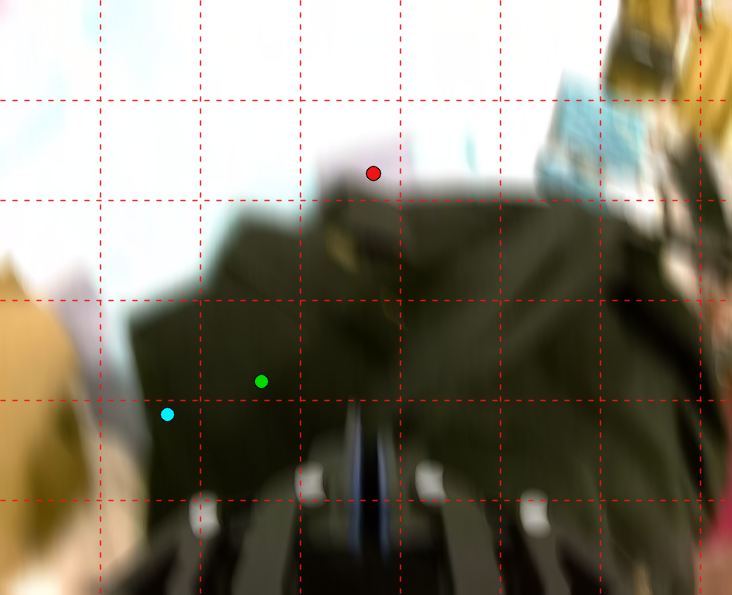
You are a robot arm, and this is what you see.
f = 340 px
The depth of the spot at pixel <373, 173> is 395 millimeters.
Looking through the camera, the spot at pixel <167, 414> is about 165 millimeters away.
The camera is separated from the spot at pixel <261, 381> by 187 millimeters.
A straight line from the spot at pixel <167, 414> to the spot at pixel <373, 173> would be 342 millimeters long.
